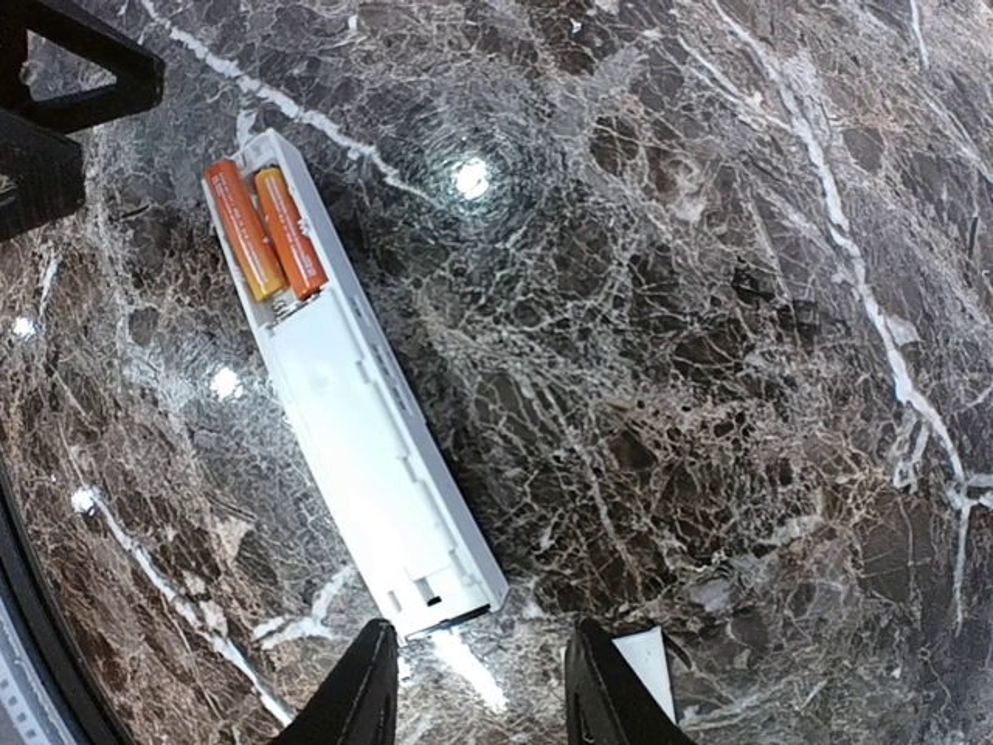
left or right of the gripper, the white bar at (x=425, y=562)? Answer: left
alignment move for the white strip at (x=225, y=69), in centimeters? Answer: left: 10.5, then up: 12.3
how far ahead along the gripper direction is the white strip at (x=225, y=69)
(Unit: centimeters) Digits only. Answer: 14.7
